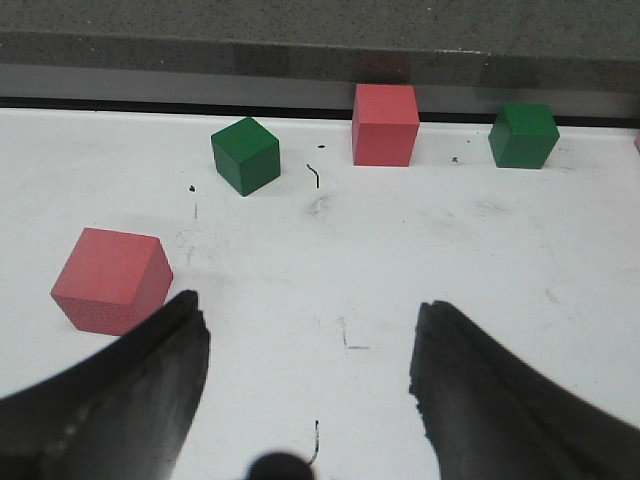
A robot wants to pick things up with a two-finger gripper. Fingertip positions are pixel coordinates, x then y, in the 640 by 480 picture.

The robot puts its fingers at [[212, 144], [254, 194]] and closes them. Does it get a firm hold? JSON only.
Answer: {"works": true}

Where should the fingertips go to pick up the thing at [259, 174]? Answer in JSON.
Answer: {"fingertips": [[207, 178], [282, 143]]}

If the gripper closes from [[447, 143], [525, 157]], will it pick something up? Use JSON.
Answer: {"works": false, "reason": "finger_hits_object"}

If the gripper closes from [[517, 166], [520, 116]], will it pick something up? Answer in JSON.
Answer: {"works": false, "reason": "blocked"}

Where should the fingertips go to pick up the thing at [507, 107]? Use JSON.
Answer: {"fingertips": [[480, 131], [558, 149]]}

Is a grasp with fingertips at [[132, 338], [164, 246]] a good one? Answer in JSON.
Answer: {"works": true}

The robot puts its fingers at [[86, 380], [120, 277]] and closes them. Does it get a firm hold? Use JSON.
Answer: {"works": false, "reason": "finger_hits_object"}

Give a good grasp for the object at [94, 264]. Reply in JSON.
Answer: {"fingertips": [[50, 306], [159, 321]]}

